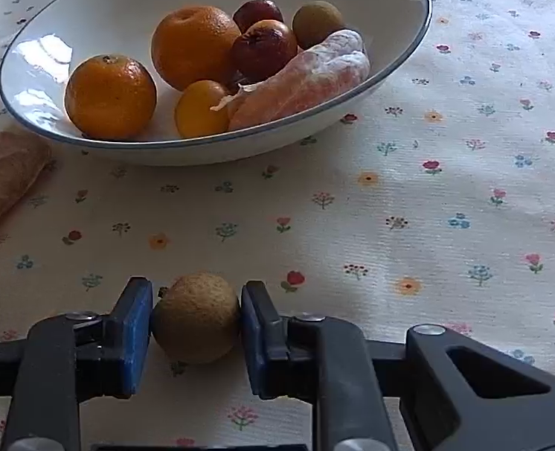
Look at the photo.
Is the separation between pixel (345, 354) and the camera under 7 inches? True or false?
true
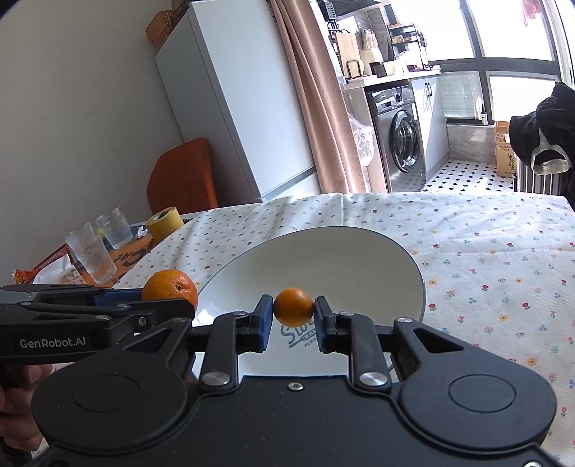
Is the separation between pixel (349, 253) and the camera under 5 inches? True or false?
false
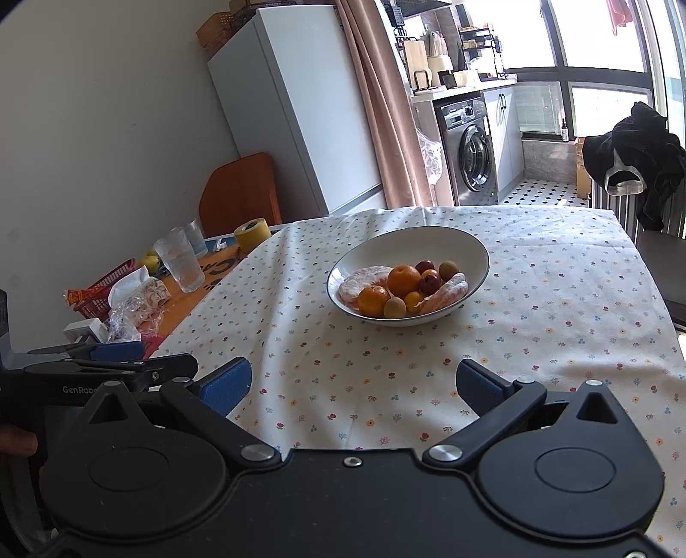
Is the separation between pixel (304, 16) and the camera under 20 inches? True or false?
false
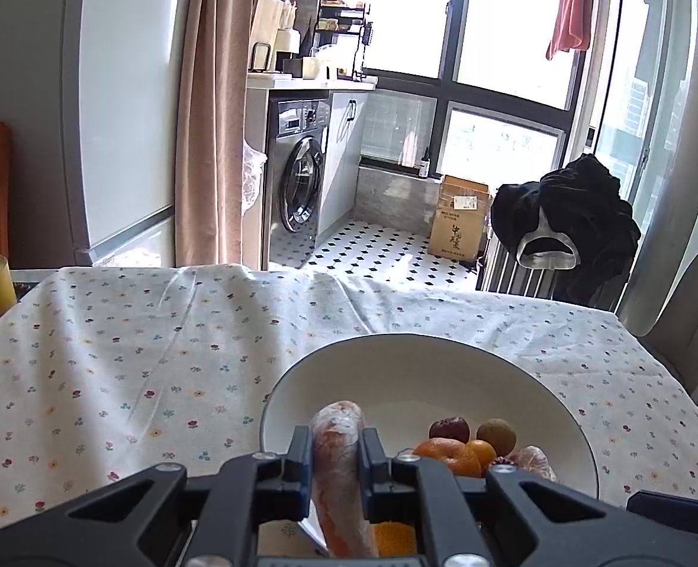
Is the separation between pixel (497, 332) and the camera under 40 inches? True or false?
true
